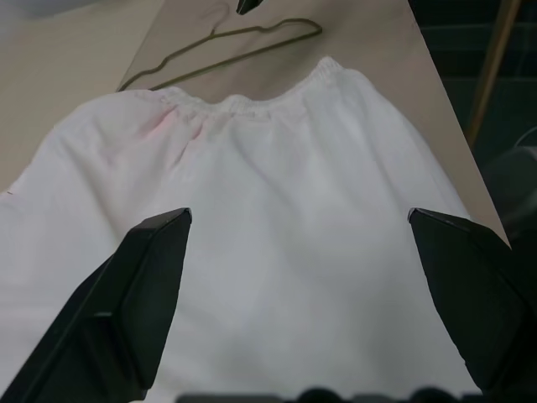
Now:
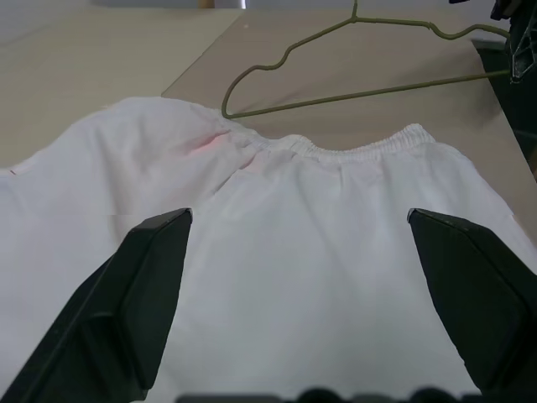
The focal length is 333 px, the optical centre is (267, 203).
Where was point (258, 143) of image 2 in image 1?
[203, 112]
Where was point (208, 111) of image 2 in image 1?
[152, 95]
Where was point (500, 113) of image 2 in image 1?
[413, 23]
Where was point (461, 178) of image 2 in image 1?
[366, 98]
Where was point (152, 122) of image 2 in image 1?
[106, 120]
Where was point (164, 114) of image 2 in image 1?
[114, 109]
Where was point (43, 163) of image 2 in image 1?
[28, 179]
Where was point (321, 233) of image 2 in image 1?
[261, 174]
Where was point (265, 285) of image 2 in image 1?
[223, 226]
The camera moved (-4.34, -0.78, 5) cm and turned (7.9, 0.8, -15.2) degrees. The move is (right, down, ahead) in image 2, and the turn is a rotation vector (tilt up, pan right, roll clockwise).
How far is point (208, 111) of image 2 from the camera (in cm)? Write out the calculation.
In image 1: (152, 95)
Lens distortion: small
Corrected for the turn = (152, 95) rotated by (-7.9, -0.8, 15.2) degrees = (177, 117)
Shift in x = 177 - 208 = -31 px
Pixels from centre = 177 - 267 = -90 px
Depth = (focal length * move right - pixels from centre * move ahead) / shift = (333 * (-4.34) - (-90) * 5) / (-31) = (-1445.22 - (-450)) / (-31) = -995.22 / (-31) = 32.1 cm
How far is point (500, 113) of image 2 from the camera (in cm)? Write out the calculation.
In image 1: (413, 23)
Lens distortion: small
Corrected for the turn = (413, 23) rotated by (-7.9, -0.8, 15.2) degrees = (434, 119)
Shift in x = 434 - 500 = -66 px
Pixels from centre = 434 - 267 = 167 px
Depth = (focal length * move right - pixels from centre * move ahead) / shift = (333 * (-4.34) - 167 * 5) / (-66) = (-1445.22 - 835) / (-66) = -2280.22 / (-66) = 34.5 cm
